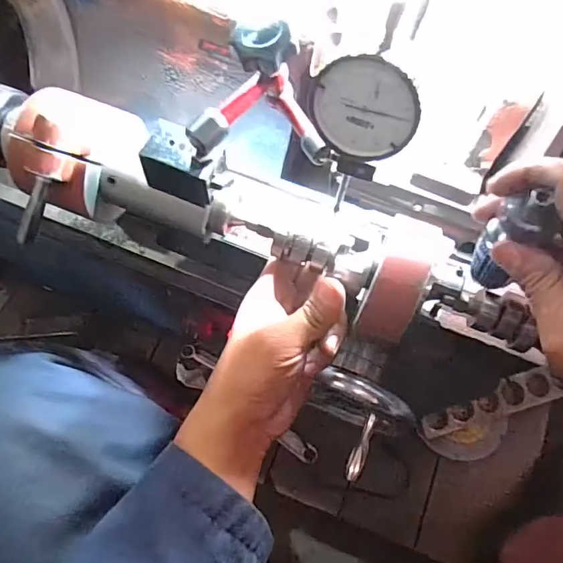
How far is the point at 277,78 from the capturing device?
0.287 meters

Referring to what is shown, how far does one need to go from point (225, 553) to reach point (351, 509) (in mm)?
601

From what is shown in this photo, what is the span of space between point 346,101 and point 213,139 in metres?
0.082

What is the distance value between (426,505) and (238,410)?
2.156 feet

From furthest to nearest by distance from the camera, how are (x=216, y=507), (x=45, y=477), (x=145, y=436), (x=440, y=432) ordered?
(x=440, y=432), (x=145, y=436), (x=45, y=477), (x=216, y=507)

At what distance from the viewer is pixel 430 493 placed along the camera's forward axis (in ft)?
2.731

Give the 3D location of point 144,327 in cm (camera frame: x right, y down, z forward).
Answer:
(-25.9, 8.8, 93.2)

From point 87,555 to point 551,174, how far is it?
33.1cm

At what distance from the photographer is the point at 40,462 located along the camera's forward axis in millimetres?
334

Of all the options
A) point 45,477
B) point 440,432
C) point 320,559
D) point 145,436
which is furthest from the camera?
point 320,559

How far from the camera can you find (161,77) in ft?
1.636

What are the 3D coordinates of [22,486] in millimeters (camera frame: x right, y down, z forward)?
(-172, 136, 328)

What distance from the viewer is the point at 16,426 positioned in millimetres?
334

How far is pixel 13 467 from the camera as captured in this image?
32.8 cm

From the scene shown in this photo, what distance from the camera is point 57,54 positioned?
0.514 m

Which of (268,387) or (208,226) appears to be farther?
(208,226)

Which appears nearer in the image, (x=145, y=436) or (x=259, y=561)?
(x=259, y=561)

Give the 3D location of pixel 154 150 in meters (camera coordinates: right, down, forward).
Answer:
(-0.077, -0.079, 0.300)

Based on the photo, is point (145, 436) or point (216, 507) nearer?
point (216, 507)

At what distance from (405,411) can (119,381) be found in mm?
260

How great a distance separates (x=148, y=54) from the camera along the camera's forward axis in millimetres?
483

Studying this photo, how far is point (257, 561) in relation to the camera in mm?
333

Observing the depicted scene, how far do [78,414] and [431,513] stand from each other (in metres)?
0.686
